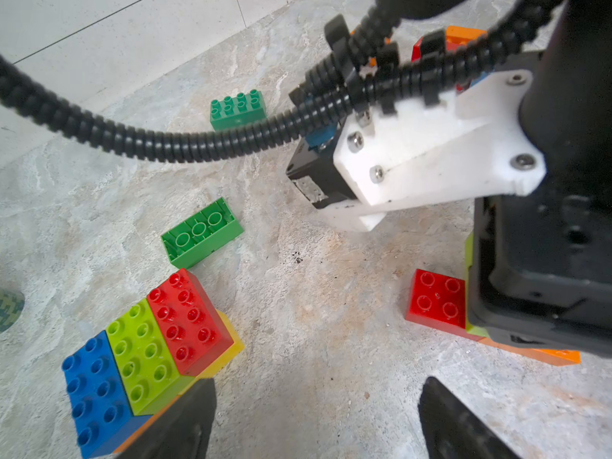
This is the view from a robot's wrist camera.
wrist-cam gripper alignment to the blue-lime-red block near (106, 423) ... left: 5 inches, down: 3 inches
left/right shift for the green brick near (206, 231) ... left: 4 inches
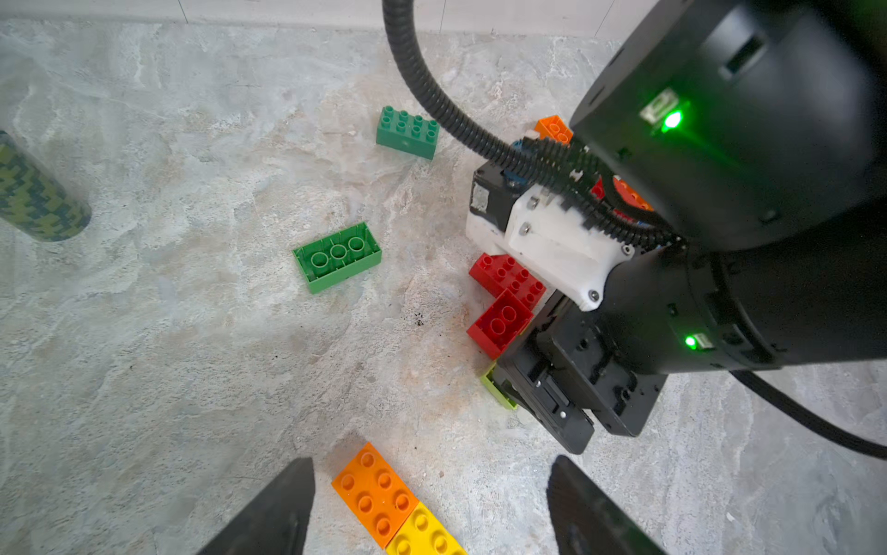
wrist-cam gripper alignment to the orange brick near (380, 500) ... left: 1 inch, down: 4 inches
